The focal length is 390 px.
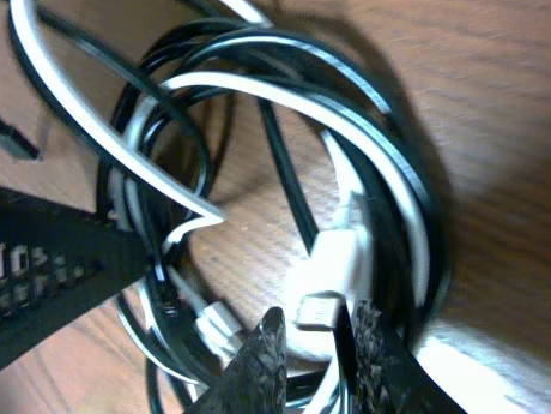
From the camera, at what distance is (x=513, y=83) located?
7.8 centimetres

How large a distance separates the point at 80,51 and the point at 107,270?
0.099 m

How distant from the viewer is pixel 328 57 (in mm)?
95

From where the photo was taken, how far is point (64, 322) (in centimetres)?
11.9

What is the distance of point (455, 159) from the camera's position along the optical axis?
0.088 m

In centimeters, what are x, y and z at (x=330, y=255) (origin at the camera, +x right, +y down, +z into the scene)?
(1.3, 1.1, 8.8)

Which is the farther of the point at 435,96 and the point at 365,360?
the point at 435,96

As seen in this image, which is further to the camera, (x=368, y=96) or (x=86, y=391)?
(x=86, y=391)

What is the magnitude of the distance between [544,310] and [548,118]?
0.042 metres

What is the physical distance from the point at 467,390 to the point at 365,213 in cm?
5.2

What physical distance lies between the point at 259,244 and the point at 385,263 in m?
0.046

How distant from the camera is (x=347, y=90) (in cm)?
9.8

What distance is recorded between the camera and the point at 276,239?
123mm

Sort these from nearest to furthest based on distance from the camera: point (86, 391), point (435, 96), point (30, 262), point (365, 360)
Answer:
point (365, 360) < point (435, 96) < point (30, 262) < point (86, 391)

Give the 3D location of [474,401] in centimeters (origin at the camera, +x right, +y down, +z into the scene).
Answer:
(5.0, 4.9, 9.3)

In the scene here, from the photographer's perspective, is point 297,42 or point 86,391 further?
point 86,391

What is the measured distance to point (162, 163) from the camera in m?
0.149

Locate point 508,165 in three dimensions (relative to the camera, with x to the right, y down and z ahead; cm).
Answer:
(5.2, -0.9, 8.1)

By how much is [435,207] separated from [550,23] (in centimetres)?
4.4

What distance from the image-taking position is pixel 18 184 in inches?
8.71

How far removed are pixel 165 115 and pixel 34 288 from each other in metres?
0.063

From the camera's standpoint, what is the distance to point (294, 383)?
0.368ft

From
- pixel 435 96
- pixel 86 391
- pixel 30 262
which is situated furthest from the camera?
pixel 86 391
